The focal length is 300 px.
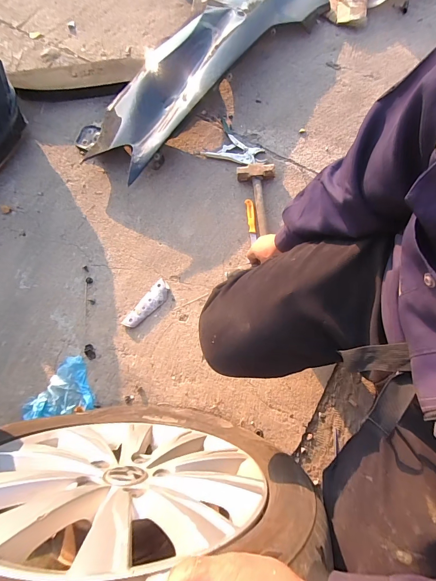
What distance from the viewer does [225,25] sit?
2.776ft

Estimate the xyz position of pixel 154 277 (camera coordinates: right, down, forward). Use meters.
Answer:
(-0.161, -0.049, 0.843)

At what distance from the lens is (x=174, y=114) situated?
0.786 m

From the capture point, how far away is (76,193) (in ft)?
2.956

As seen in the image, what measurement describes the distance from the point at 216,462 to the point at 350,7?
4.549 ft

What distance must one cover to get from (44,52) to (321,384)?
138.5 cm

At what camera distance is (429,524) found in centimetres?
37.9

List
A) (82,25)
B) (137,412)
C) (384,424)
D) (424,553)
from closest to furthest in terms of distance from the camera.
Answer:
(384,424) < (424,553) < (137,412) < (82,25)

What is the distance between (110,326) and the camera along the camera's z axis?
0.835 meters

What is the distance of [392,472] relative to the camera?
0.425 m

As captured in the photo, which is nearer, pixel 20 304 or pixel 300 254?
pixel 300 254

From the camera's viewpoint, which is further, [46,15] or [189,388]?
[46,15]

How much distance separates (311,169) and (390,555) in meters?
0.829

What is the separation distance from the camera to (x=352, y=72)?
86.7 centimetres

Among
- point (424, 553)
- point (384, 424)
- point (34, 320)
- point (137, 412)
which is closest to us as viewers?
point (384, 424)

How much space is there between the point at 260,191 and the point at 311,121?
322mm

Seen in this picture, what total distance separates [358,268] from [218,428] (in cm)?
49.9

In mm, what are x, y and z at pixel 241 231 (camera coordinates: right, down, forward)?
(75, -177, 832)

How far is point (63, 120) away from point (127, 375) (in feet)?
2.632

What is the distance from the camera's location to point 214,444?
0.689m

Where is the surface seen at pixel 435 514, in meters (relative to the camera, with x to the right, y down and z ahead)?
(0.269, 0.266, 0.376)

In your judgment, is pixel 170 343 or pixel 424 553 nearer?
pixel 424 553

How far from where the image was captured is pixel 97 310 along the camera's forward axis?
84.5cm
